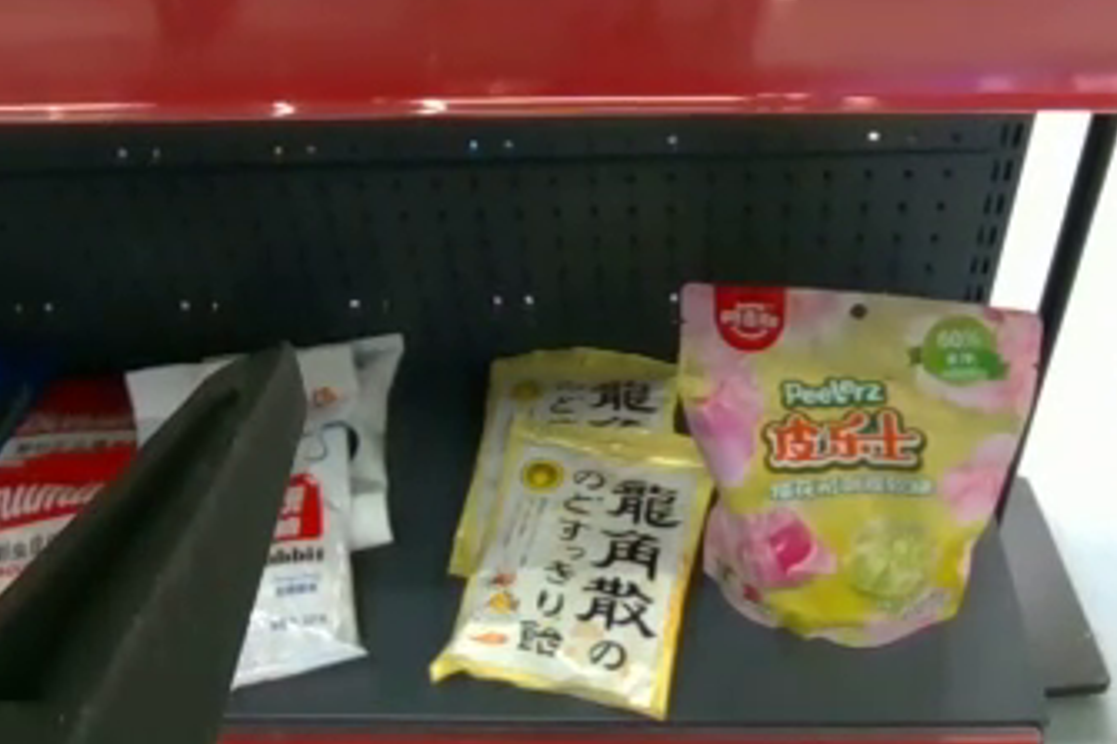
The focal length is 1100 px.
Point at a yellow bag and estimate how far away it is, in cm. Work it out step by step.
Location: (565, 632)
Edges: (484, 542), (687, 584)
Span in the image = √((687 − 484)² + (584 − 542)²) = 207 px
Real span ≈ 12.0 cm
Distance from the camera = focal length × real span ÷ span in the image = 1100 × 12.0 ÷ 207 = 63.8 cm
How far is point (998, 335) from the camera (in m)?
0.504
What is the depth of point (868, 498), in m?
0.558
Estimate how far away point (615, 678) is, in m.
0.586
